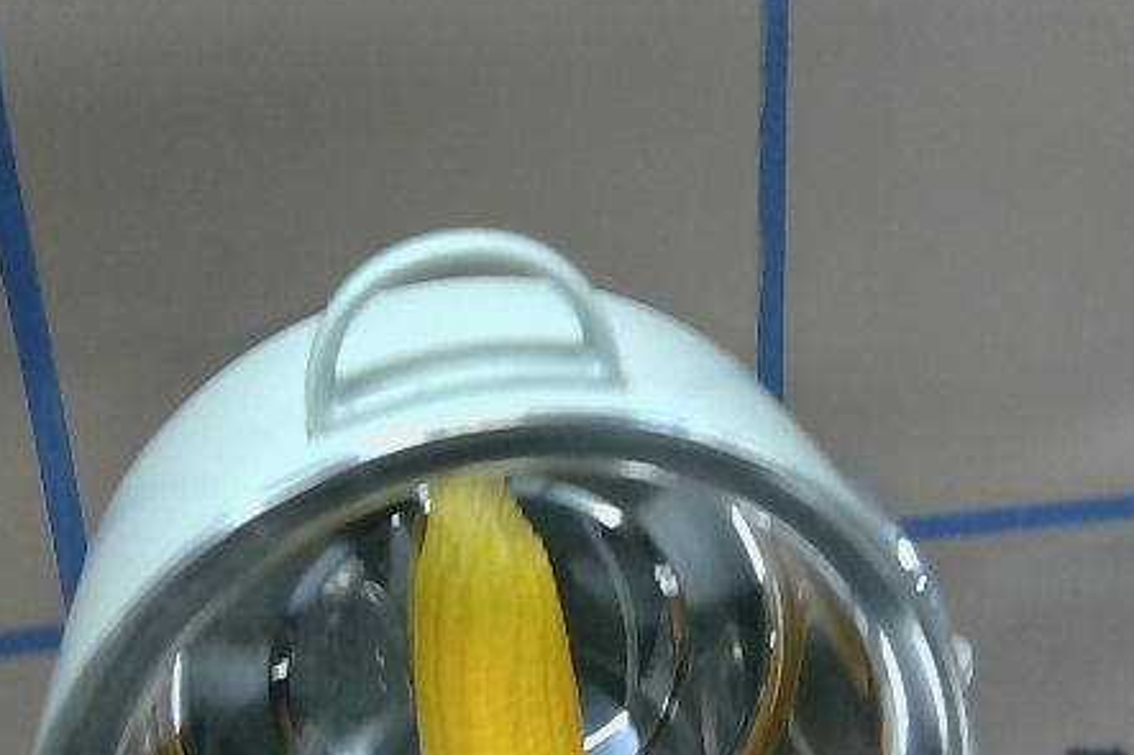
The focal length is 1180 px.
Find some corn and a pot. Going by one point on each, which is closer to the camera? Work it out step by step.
Corn: at (497, 705), depth ≈ 32.4 cm
Pot: at (764, 646), depth ≈ 36.8 cm
Comparison: 32.4 < 36.8
Closer: corn
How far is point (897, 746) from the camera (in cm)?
32.3
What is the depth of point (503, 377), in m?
0.25
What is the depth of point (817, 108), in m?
0.39
